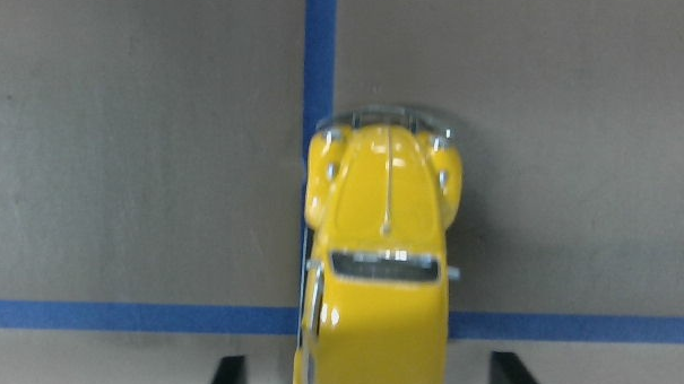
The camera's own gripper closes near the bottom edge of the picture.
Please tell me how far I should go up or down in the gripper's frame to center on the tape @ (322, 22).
11.2 centimeters up
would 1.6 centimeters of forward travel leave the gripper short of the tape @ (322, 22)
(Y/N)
Y
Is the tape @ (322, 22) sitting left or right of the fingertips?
left
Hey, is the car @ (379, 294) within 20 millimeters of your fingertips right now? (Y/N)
N
